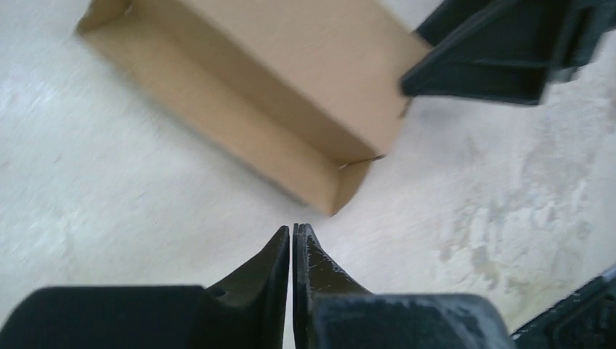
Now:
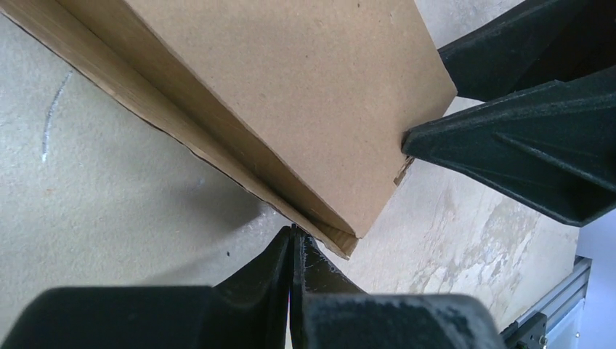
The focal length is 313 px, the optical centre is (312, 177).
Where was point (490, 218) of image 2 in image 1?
[526, 164]
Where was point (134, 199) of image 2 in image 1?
[232, 145]
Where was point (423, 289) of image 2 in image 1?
[470, 227]
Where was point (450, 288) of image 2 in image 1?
[500, 229]
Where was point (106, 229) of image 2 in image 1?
[218, 163]
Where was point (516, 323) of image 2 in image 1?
[601, 277]
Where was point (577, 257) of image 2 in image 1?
out of view
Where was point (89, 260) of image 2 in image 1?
[211, 182]
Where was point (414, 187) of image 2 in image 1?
[434, 136]
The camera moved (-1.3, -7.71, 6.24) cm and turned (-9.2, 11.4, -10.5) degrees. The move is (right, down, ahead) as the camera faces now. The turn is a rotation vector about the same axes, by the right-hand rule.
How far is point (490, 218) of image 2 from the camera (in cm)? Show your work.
In image 1: (526, 164)
Lens distortion: small
Corrected for the turn = (526, 164) rotated by (9.2, -11.4, 10.5) degrees = (450, 148)
Disparity in y = 148 − 218 = -70 px
Pixels from centre = 148 − 177 = -29 px
Depth = (focal length × move down − pixels from centre × move ahead) / disparity = (313 × (-7.71) − (-29) × 6.24) / (-70) = (-2413.23 − (-180.96)) / (-70) = -2232.27 / (-70) = 31.9 cm
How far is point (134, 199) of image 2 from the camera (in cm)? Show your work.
In image 1: (232, 145)
Lens distortion: small
Corrected for the turn = (232, 145) rotated by (9.2, -11.4, 10.5) degrees = (170, 67)
Disparity in y = 67 − 199 = -132 px
Pixels from centre = 67 − 177 = -110 px
Depth = (focal length × move down − pixels from centre × move ahead) / disparity = (313 × (-7.71) − (-110) × 6.24) / (-132) = (-2413.23 − (-686.4)) / (-132) = -1726.83 / (-132) = 13.1 cm
